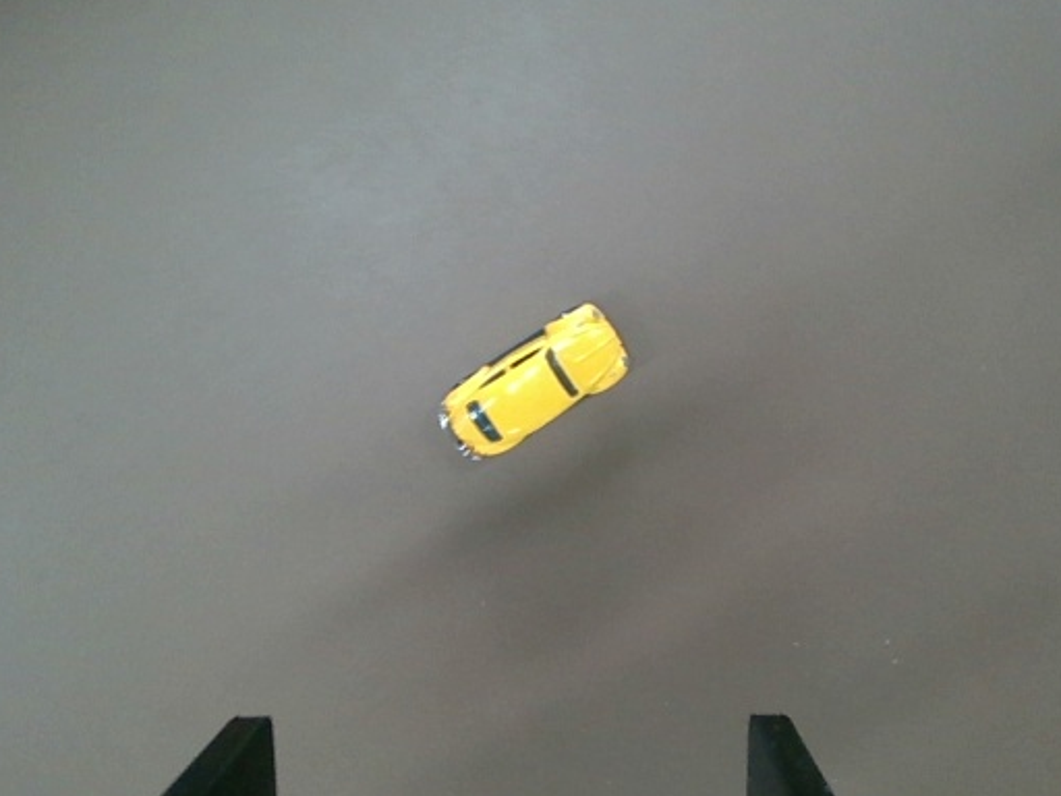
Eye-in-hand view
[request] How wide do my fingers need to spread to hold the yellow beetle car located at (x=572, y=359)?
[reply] Somewhere near 4.5 centimetres.
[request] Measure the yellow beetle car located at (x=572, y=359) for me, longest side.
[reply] It's about 10.7 centimetres long.
